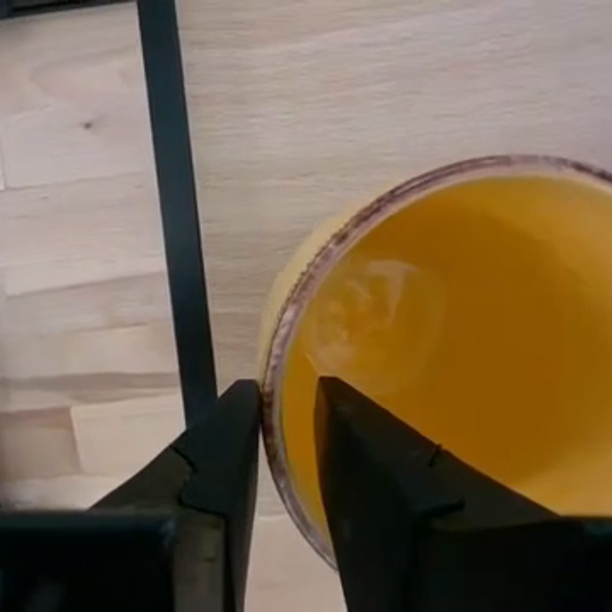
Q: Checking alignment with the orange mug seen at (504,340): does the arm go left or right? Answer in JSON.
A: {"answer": "right"}
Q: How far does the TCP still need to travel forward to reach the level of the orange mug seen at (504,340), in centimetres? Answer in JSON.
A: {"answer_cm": 3.9}
